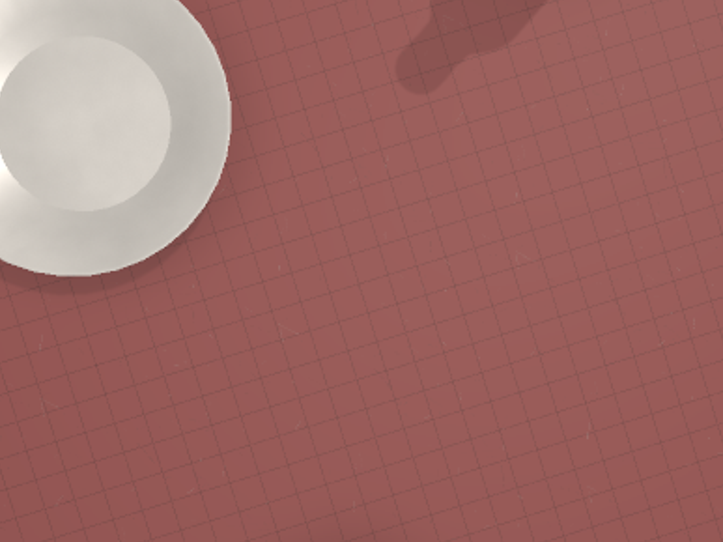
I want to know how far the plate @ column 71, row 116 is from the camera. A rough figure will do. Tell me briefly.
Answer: Seen from the camera, the plate @ column 71, row 116 lies at a depth of 0.64m.
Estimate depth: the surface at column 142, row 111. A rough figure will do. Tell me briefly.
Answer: From where the picture was taken, the surface at column 142, row 111 is about 0.63m away.
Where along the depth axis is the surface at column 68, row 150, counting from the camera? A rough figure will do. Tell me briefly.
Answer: The surface at column 68, row 150 has a depth from the camera of 0.64m.
